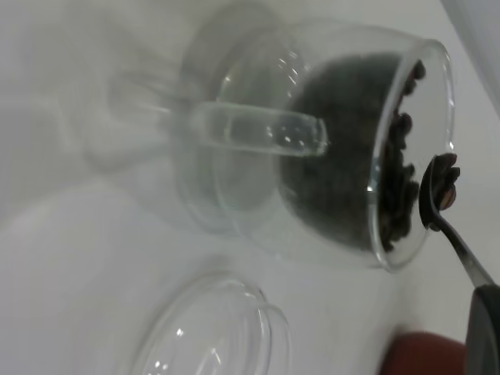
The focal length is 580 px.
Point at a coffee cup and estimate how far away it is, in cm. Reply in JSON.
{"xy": [324, 144], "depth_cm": 19.5}
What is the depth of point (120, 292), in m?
0.208
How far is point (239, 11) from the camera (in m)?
0.238
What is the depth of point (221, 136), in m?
0.208
